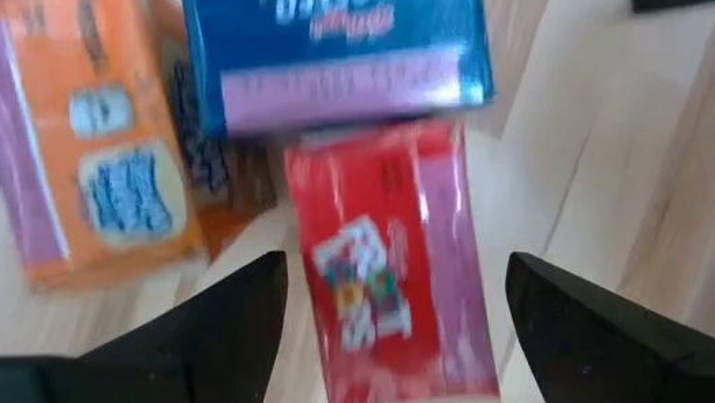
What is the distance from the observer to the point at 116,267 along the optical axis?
99 millimetres

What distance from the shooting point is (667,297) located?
229 millimetres

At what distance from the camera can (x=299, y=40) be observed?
95 mm

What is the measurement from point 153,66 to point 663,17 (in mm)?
238

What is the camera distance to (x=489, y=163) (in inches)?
8.65

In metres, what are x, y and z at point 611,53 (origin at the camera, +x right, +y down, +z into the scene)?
(0.126, -0.073, 0.217)

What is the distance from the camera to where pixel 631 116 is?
0.220 metres

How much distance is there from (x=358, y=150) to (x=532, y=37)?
16.0cm

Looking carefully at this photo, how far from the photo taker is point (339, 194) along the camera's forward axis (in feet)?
0.321

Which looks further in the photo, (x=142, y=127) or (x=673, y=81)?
(x=673, y=81)

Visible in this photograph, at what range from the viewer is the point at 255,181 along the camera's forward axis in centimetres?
17.6

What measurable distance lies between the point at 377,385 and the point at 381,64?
0.073 meters

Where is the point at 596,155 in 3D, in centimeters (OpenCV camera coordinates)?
(12.1, -2.3, 22.2)

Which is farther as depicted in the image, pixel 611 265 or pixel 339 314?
pixel 611 265

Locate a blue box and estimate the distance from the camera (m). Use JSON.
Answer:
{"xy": [332, 32], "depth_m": 0.095}

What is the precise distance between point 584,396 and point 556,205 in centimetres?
16.2

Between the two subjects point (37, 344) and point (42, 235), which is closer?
point (42, 235)

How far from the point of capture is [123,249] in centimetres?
9.9
